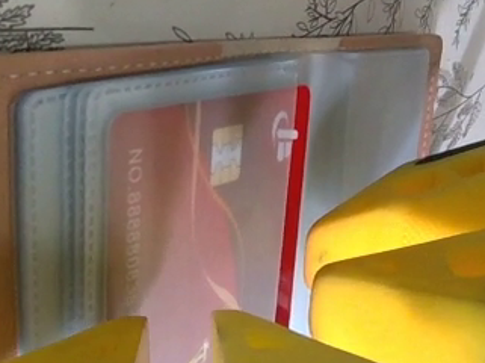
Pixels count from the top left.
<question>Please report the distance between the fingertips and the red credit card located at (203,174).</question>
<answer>31 millimeters</answer>
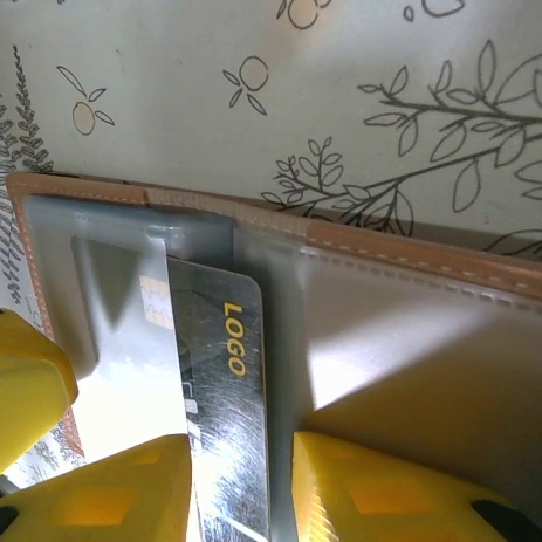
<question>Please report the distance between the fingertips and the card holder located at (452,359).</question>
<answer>46 millimeters</answer>
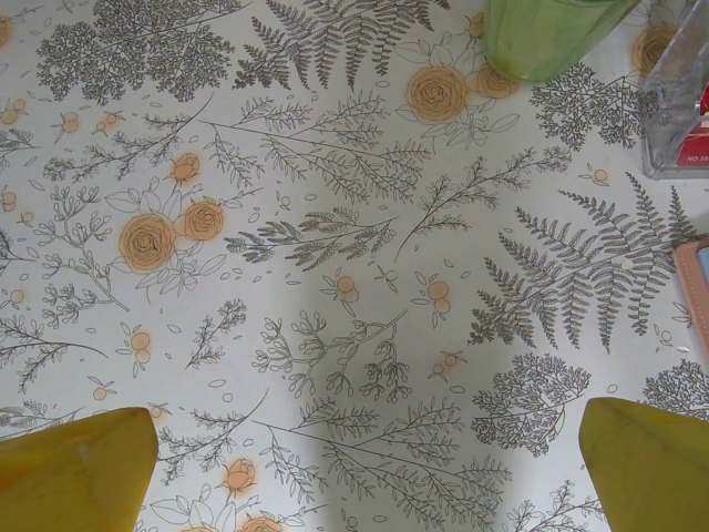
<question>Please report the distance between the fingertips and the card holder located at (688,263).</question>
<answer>255 millimeters</answer>
